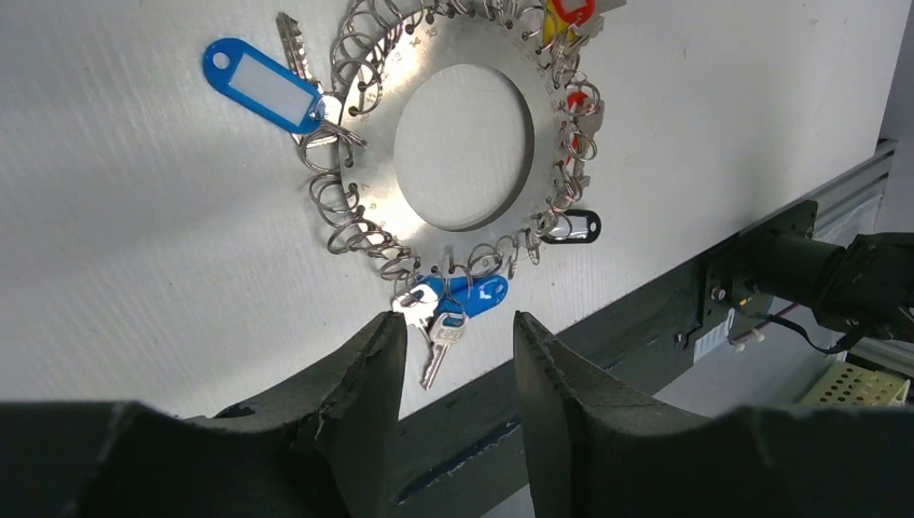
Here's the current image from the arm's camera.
(1) Once the picture is given a quarter turn to the right, is the blue tag @ (252, 80) positioned higher or lower than the key @ (445, 334)? Format: JSON
Solution: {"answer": "higher"}
(2) To pan the camera from the blue tag @ (252, 80) toward the key @ (445, 334), which way should it not turn, left or right? Format: JSON
Solution: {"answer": "left"}
(3) In image coordinates where y increases downward, which object has the smaller y value: the blue tag @ (252, 80) or the key @ (445, 334)? Format: JSON
Solution: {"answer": "the blue tag"}
(4) With view-space z negative in front of the camera, would the blue tag @ (252, 80) or the key @ (445, 334) have a z of greater magnitude? Answer the blue tag @ (252, 80) or the key @ (445, 334). Format: JSON
Solution: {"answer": "the key"}
